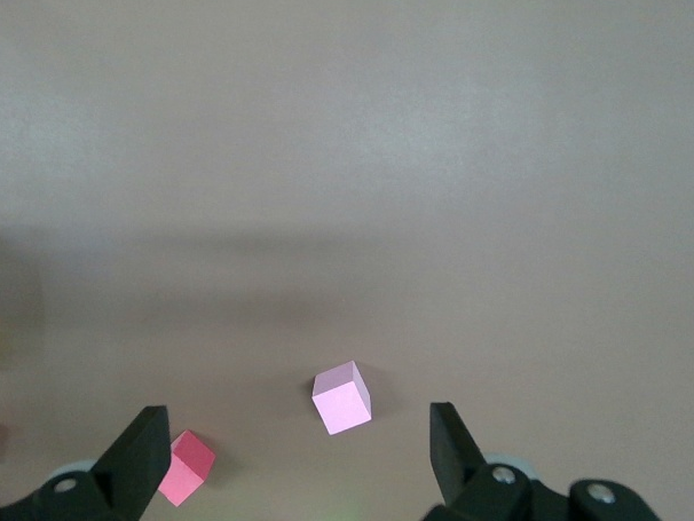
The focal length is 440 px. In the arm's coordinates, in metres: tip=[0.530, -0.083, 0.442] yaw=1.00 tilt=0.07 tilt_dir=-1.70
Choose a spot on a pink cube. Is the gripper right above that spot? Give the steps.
Pink cube: pixel (341, 397)
Where the gripper would land: (341, 243)
Offset right in the image ≈ 0.001 m
Offset up in the image ≈ -0.193 m
Image right, in the arm's axes = (cos(yaw), sin(yaw)) = (cos(1.00), sin(1.00)) = (0.540, 0.841)
Image up, in the arm's axes = (-sin(yaw), cos(yaw)) = (-0.841, 0.540)
Move = offset right * image right + offset up * image up = 0.001 * (0.540, 0.841) + (-0.193) * (-0.841, 0.540) = (0.163, -0.103) m
Target = tip + move = (0.530, -0.083) + (0.163, -0.103) = (0.693, -0.186) m
Distance to move = sqrt(0.163^2 + (-0.103)^2) = 0.193 m
Lined up (within 0.02 m)? 0.193 >= 0.02, so no
